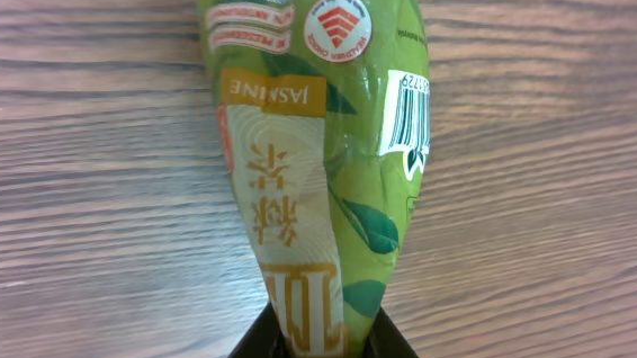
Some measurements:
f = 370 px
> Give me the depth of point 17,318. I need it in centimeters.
Point 17,318 appears at a camera distance of 15.4 centimeters.
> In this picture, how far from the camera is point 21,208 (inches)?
Point 21,208 lies at roughly 5.4 inches from the camera.
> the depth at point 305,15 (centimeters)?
The camera is separated from point 305,15 by 6.8 centimeters.
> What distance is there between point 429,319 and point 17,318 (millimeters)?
The straight-line distance between point 429,319 and point 17,318 is 190 millimeters.
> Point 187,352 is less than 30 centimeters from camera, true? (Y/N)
Y
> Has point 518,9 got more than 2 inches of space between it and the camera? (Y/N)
Y
